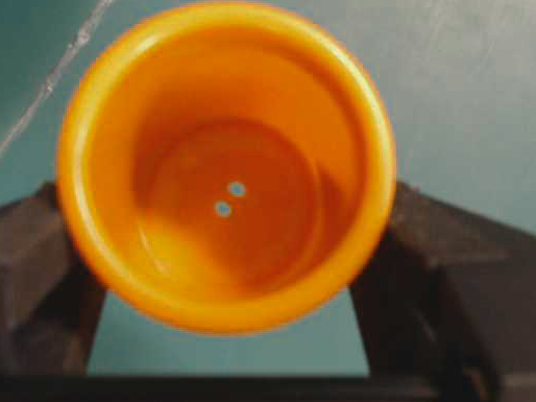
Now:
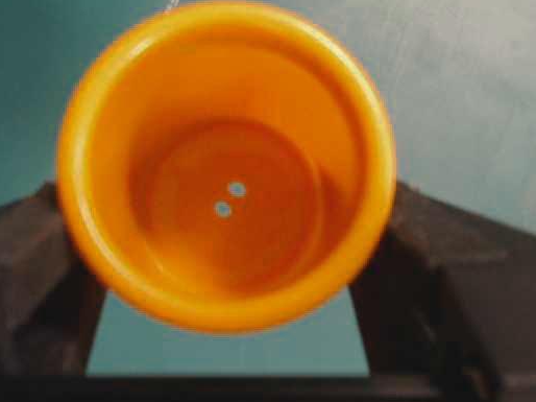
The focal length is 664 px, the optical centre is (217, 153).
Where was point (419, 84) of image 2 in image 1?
[460, 42]
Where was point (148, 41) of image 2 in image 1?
moved
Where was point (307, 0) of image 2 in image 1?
out of view
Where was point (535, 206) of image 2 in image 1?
out of view
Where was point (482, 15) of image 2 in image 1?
out of view
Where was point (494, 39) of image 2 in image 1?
out of view
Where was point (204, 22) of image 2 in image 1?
moved
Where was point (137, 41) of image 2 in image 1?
moved
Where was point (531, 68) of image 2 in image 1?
out of view
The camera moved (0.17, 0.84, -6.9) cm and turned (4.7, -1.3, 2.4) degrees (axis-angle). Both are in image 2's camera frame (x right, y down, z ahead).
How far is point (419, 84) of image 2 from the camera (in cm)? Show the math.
Match in image 1: (460, 42)
Lens distortion: small
Corrected for the turn = (460, 42) rotated by (-4.7, 1.3, -2.4) degrees = (471, 86)
Shift in x = 471 − 419 = 52 px
Pixels from centre = 471 − 217 = 254 px
Depth = (focal length × move right − pixels from centre × move ahead) ÷ shift = (664 × 0.17 − 254 × (-6.9)) ÷ 52 = (112.88 − (-1752.6)) ÷ 52 = 1865.48 ÷ 52 = 35.9 cm
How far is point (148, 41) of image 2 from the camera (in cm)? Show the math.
Match in image 1: it moved, so can't triangulate
Depth ≈ 11.5 cm
